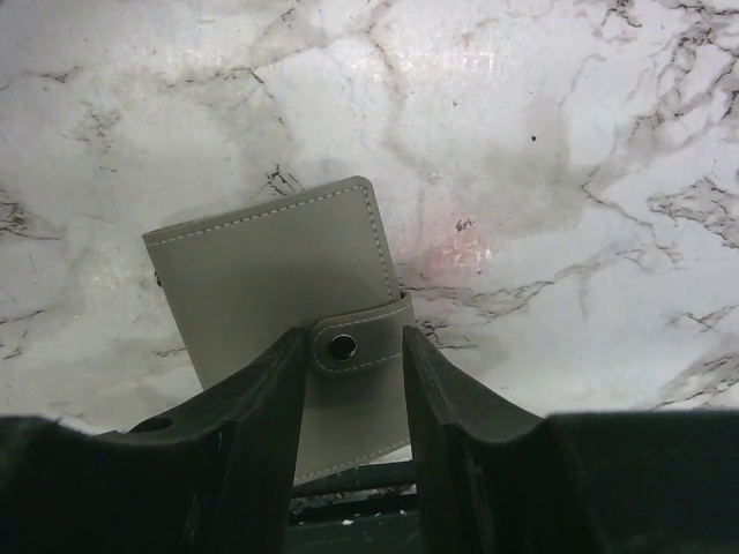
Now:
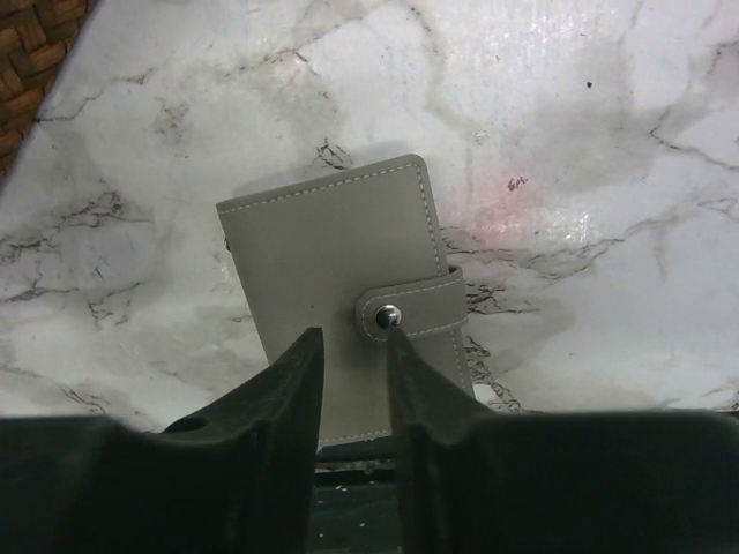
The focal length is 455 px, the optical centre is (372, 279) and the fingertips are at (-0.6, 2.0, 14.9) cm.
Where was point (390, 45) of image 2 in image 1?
[352, 78]
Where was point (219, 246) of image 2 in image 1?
[147, 272]
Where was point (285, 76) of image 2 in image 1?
[238, 95]
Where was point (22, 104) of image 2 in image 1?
out of view
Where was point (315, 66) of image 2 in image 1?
[272, 89]
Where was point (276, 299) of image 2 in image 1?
[211, 332]
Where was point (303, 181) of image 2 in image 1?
[248, 207]
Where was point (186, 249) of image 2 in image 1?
[105, 275]
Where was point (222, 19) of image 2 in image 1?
[169, 24]
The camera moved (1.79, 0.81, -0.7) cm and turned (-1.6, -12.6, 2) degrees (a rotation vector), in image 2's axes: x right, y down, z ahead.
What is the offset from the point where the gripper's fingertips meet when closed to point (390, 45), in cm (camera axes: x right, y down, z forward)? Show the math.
In image 1: (352, 78)
Lens distortion: small
With the camera's turn undone = (352, 78) rotated by (1.6, 12.6, -2) degrees = (446, 59)
Parallax in x = 446 - 390 = 56 px
Pixels from centre = 446 - 372 = 74 px
Depth = (focal length * move right - pixels from centre * move ahead) / parallax = (455 * 1.79 - 74 * (-0.7)) / 56 = (814.45 - (-51.8)) / 56 = 866.25 / 56 = 15.5 cm
Right of the camera = (x - centre x) * depth / focal length = (390 - 372) * 15.5 / 455 = 0.6 cm
Down from the camera = (y - centre y) * depth / focal length = (45 - 279) * 15.5 / 455 = -8.0 cm
From the fingertips = (right, down, depth) - fingertips = (0.6, -8.0, 15.5) - (-0.6, 2.0, 14.9) = (1.2, -10.0, 0.6) cm
Between the fingers? no
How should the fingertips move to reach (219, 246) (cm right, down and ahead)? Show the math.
In image 1: (147, 272)
Lens distortion: small
With the camera's turn undone = (147, 272) rotated by (1.6, 12.6, -2) degrees = (261, 266)
Parallax in x = 261 - 219 = 42 px
Pixels from centre = 261 - 372 = -111 px
Depth = (focal length * move right - pixels from centre * move ahead) / parallax = (455 * 1.79 - (-111) * (-0.7)) / 42 = (814.45 - 77.7) / 42 = 736.75 / 42 = 17.5 cm
Right of the camera = (x - centre x) * depth / focal length = (219 - 372) * 17.5 / 455 = -5.9 cm
Down from the camera = (y - centre y) * depth / focal length = (246 - 279) * 17.5 / 455 = -1.3 cm
From the fingertips = (right, down, depth) - fingertips = (-5.9, -1.3, 17.5) - (-0.6, 2.0, 14.9) = (-5.3, -3.3, 2.6) cm
Between the fingers? no
